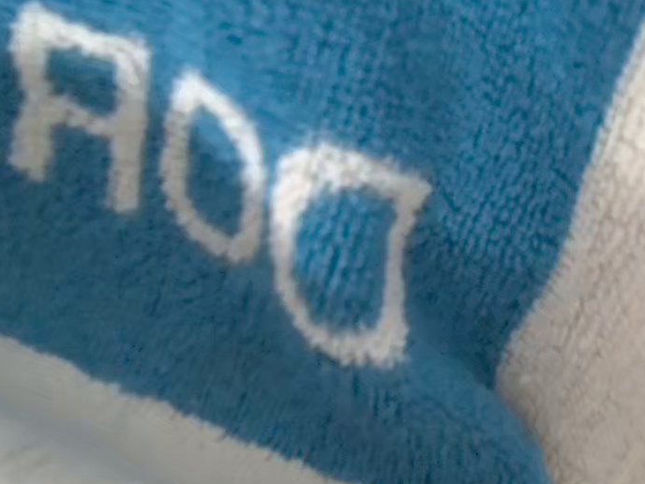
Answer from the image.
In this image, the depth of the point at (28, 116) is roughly 11.4 cm.
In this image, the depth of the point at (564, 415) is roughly 9.3 cm.
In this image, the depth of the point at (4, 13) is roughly 11.0 cm.
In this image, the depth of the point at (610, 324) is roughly 8.8 cm.
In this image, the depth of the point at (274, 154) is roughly 9.7 cm.
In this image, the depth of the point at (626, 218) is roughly 8.3 cm.
